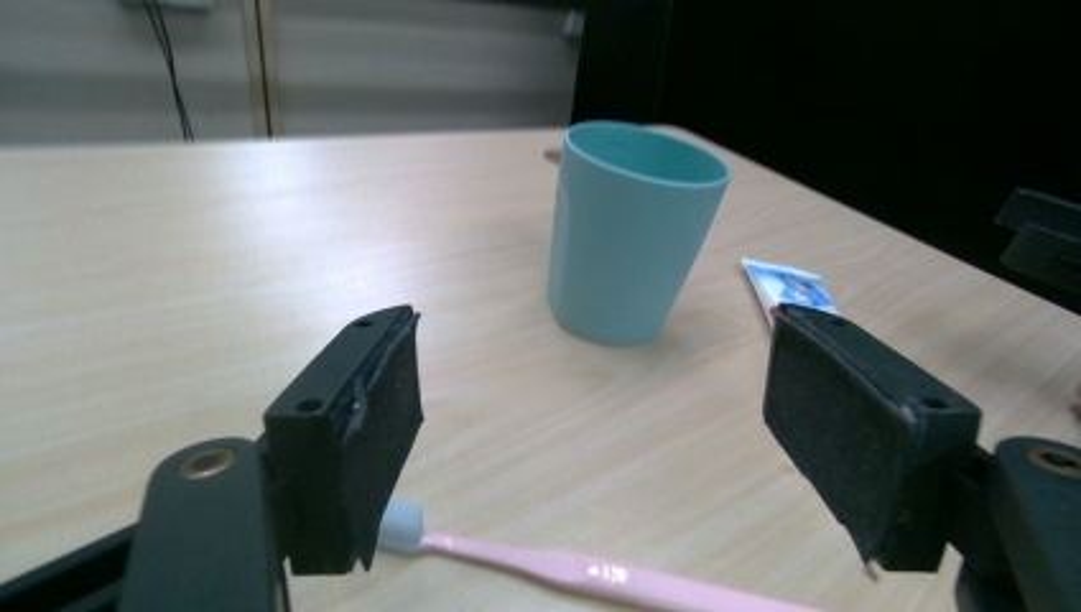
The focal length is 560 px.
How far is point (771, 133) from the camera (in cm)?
132.0
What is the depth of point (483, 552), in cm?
19.5
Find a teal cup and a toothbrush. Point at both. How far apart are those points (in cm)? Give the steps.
Teal cup: at (643, 182), depth ≈ 24.6 cm
Toothbrush: at (595, 577), depth ≈ 19.4 cm
Offset across the image ≈ 15.3 cm
Depth offset = 24.6 - 19.4 = 5.2 cm
Distance = √(offset across the image² + depth offset²) = √(15.3² + 5.2²) = 16.2 cm
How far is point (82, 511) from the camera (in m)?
0.183
